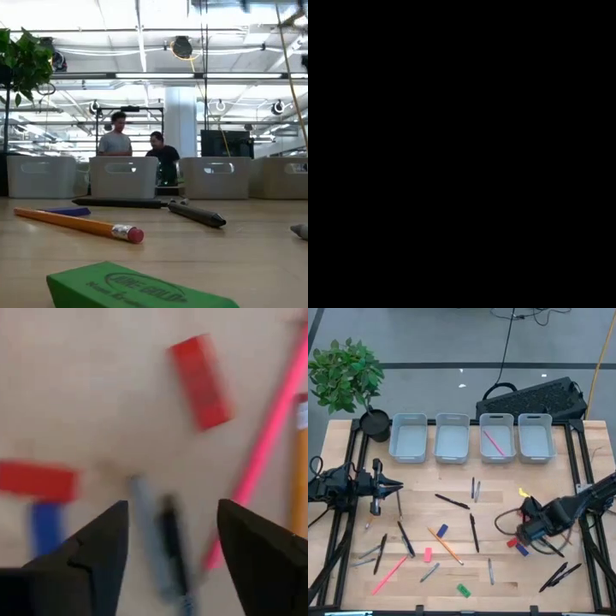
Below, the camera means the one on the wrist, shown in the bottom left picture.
Estimate the actual length of the red eraser at (202, 380). Answer in a sentence. Answer: Physically, the red eraser at (202, 380) is about 5.1 cm in length.
For my lab report, what is the width of the red eraser at (202, 380)? Answer in a sentence. Answer: The red eraser at (202, 380) has a width of 2.2 cm.
How far away does the red eraser at (202, 380) sit from the point where this was shot? Answer in a sentence. Answer: In this image, the depth of the red eraser at (202, 380) is roughly 15.7 cm.
